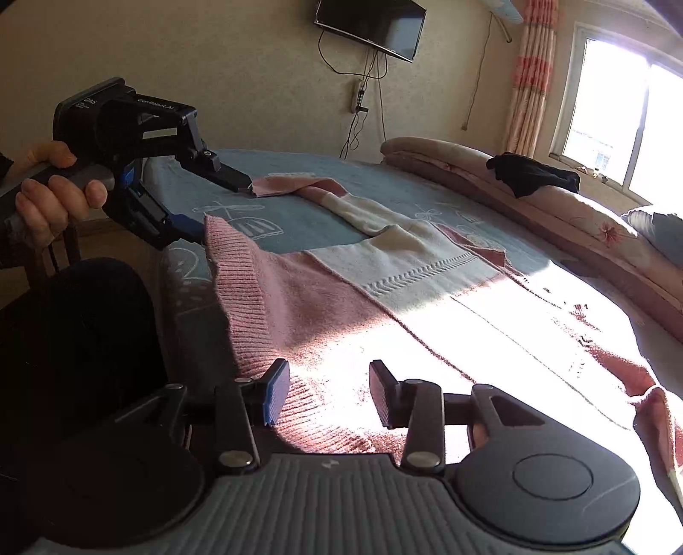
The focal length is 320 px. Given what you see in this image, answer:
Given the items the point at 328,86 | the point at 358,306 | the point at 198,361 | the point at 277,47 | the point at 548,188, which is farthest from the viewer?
the point at 328,86

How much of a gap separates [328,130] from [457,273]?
5.036 ft

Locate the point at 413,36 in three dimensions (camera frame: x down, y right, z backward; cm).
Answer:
(-156.3, 50.3, -141.3)

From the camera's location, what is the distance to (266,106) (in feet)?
4.572

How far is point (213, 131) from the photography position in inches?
52.53

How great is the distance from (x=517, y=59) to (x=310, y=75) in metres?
1.929

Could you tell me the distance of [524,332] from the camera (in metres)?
0.327

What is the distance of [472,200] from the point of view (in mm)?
1052

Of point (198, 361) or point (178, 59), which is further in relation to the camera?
point (178, 59)

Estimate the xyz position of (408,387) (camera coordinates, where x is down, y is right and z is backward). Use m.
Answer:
(0.032, 0.026, -0.102)

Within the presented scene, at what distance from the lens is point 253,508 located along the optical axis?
0.145ft

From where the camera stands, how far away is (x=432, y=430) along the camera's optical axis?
70 millimetres

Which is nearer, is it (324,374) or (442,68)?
(324,374)

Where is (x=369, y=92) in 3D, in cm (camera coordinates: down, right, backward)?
(-119.8, 23.2, -162.1)

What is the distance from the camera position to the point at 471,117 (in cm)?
216.8

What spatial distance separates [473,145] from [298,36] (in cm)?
172.5

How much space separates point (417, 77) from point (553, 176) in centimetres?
136.3

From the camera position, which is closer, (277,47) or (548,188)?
(548,188)

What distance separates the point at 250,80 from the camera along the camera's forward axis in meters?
1.270

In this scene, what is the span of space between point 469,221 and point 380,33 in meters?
1.390

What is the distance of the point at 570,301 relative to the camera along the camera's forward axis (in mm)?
442

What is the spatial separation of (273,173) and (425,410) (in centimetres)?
75.3

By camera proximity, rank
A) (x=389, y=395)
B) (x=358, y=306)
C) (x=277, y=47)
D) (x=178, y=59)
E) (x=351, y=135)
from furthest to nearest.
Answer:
(x=351, y=135), (x=277, y=47), (x=178, y=59), (x=358, y=306), (x=389, y=395)
